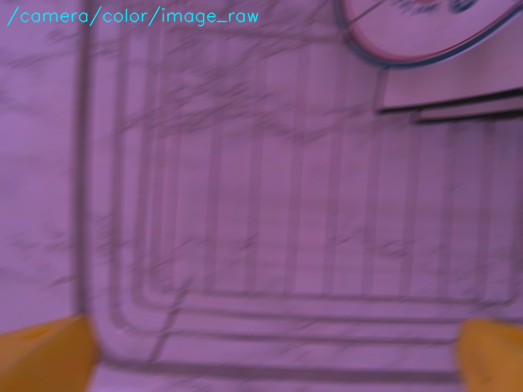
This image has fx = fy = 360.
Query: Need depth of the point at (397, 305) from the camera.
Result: 11.8 inches
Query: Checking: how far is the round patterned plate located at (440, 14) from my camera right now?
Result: 8.3 inches
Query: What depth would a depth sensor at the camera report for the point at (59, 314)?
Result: 11.6 inches
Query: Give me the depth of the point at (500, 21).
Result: 6.7 inches
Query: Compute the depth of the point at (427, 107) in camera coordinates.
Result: 9.1 inches
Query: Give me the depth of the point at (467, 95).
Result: 8.2 inches
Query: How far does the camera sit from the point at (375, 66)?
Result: 11.6 inches
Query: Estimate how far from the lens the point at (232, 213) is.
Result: 11.6 inches
